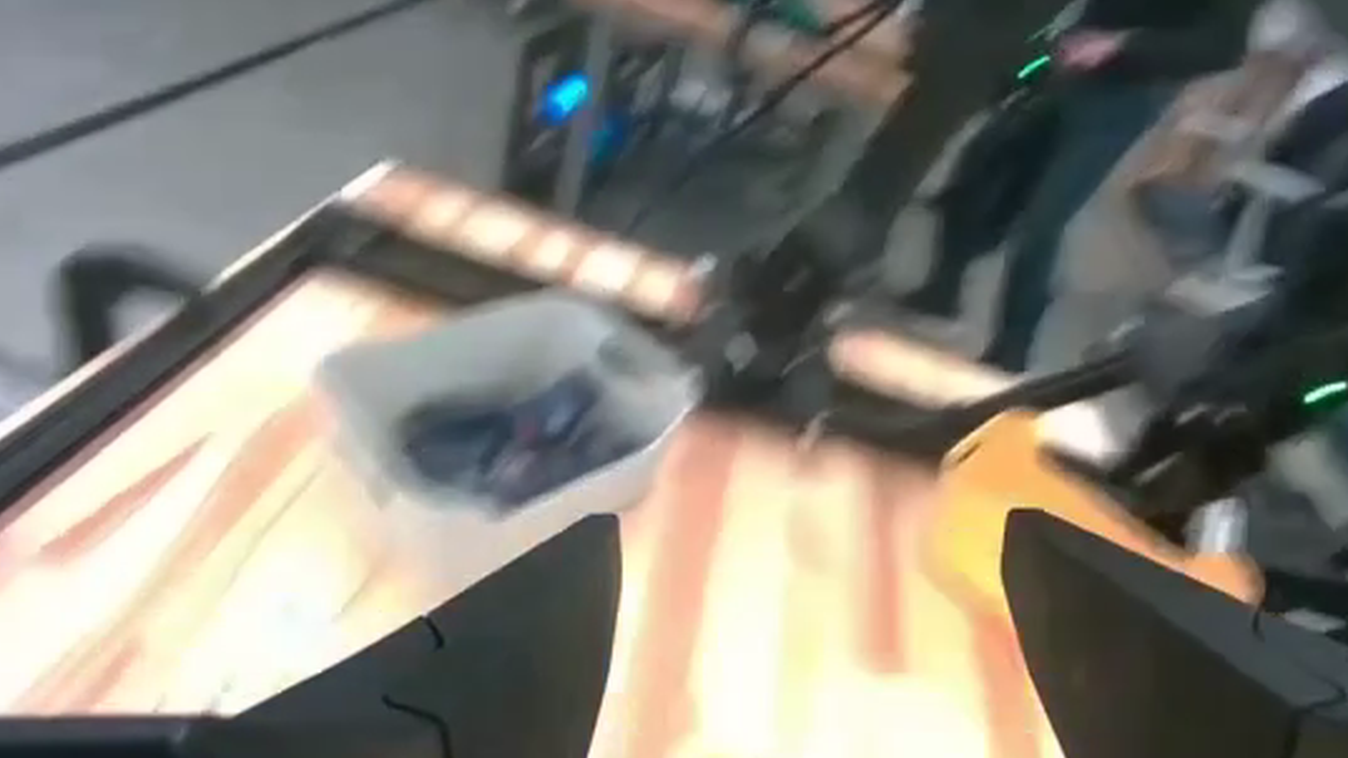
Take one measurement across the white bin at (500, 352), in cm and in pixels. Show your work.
Actual size ≈ 21.0 cm
Edges: (365, 485), (682, 366)
Size in pixels = √((682 − 365)² + (485 − 366)²) = 339 px
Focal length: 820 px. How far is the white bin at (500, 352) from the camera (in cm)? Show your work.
Depth = focal length × actual size / size in pixels = 820 × 21.0 / 339 = 50.8 cm
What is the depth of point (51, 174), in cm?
201.1
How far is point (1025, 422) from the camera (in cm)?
63.4
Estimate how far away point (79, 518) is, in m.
0.41
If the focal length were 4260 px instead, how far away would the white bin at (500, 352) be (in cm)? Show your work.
Depth = focal length × actual size / size in pixels = 4260 × 21.0 / 339 = 263.9 cm
